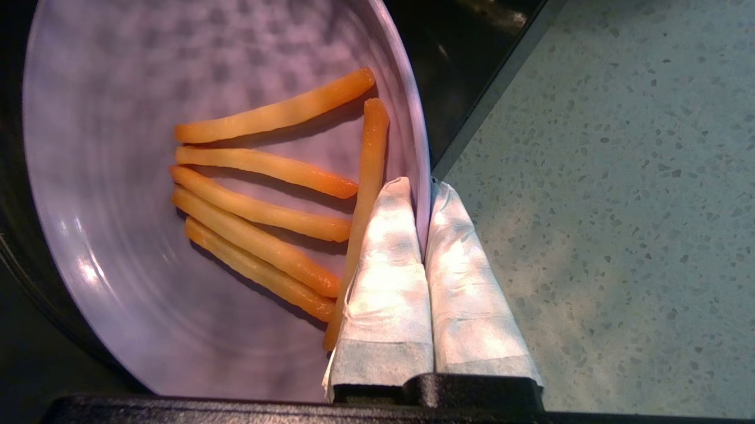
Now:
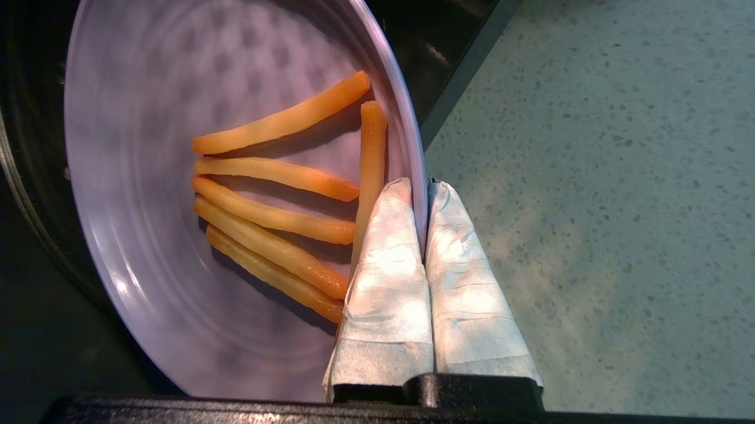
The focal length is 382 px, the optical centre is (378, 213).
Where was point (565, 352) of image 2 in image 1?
[595, 403]
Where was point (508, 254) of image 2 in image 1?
[533, 292]
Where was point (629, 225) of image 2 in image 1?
[674, 266]
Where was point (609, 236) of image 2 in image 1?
[650, 277]
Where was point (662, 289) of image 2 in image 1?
[712, 340]
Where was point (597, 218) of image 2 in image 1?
[636, 256]
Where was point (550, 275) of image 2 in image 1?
[580, 318]
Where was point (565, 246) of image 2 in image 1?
[598, 286]
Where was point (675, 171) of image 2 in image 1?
[731, 207]
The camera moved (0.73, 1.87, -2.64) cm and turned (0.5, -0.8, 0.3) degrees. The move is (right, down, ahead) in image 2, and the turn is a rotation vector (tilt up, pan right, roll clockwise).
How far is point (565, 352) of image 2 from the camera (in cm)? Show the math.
Same point in image 1: (595, 403)
Lens distortion: small
With the camera's turn undone = (595, 403) rotated by (-0.5, 0.8, -0.3) degrees = (604, 408)
Disparity in y = 408 - 352 = 56 px
Pixels from centre = 408 - 213 = 195 px
Depth = (focal length * move down - pixels from centre * move ahead) / disparity = (382 * 1.87 - 195 * (-2.64)) / 56 = (714.34 - (-514.8)) / 56 = 1229.14 / 56 = 21.9 cm
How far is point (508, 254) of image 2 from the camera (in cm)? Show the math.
Same point in image 1: (533, 292)
Lens distortion: small
With the camera's turn undone = (533, 292) rotated by (-0.5, 0.8, -0.3) degrees = (540, 295)
Disparity in y = 295 - 254 = 41 px
Pixels from centre = 295 - 213 = 82 px
Depth = (focal length * move down - pixels from centre * move ahead) / disparity = (382 * 1.87 - 82 * (-2.64)) / 41 = (714.34 - (-216.48)) / 41 = 930.82 / 41 = 22.7 cm
